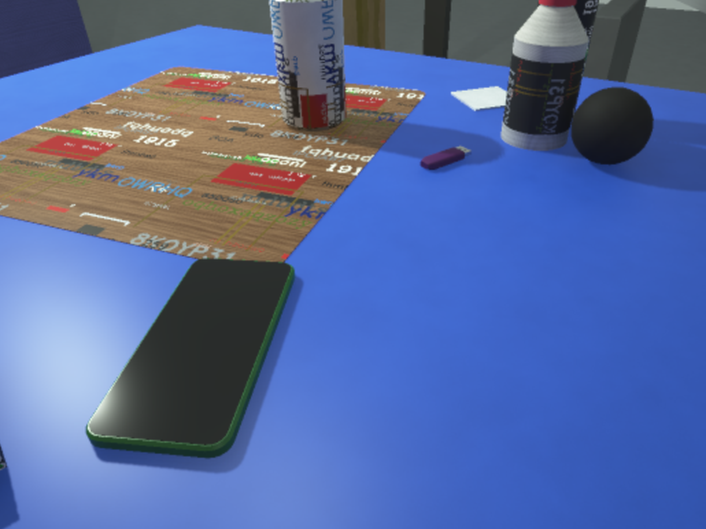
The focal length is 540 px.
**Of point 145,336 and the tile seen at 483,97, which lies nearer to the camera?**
point 145,336

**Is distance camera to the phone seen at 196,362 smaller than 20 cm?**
no

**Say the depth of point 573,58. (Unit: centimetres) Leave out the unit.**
45

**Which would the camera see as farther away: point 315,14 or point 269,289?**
point 315,14

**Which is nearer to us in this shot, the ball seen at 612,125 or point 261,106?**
ball seen at 612,125

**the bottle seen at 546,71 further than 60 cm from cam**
no

